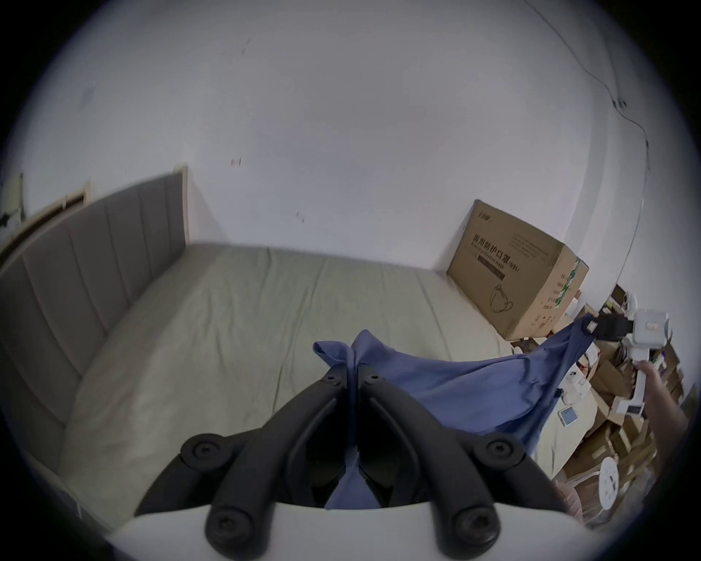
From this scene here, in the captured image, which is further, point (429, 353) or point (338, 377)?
point (429, 353)

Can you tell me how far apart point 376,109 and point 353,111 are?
0.10 m

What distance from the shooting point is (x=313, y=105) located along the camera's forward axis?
0.66m

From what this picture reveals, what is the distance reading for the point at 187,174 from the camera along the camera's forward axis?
27.27 inches

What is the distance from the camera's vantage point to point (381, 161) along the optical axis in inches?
33.22

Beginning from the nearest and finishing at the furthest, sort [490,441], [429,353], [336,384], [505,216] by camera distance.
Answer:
[490,441] → [336,384] → [429,353] → [505,216]

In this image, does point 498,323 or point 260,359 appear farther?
point 498,323

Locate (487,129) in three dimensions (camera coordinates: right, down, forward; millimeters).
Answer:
(750, -833, 772)

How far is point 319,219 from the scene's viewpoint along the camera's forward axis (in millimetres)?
951

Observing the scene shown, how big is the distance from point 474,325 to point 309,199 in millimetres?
928

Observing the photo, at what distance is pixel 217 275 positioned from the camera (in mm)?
683

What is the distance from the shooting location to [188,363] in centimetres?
37.4

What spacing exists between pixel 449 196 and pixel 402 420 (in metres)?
1.17

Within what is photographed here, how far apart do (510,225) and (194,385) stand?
4.257ft

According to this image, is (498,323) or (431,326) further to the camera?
(498,323)

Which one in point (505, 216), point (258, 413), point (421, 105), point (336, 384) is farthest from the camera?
point (505, 216)

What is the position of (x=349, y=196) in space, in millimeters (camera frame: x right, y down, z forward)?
(-8, -397, 917)

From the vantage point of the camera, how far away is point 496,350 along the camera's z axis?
0.67 metres

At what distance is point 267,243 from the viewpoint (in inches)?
38.12

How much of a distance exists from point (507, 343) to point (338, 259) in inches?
35.31

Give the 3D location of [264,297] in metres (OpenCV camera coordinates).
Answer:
(-0.285, 0.053, 0.651)

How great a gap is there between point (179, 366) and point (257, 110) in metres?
0.97

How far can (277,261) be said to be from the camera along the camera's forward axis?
868 mm
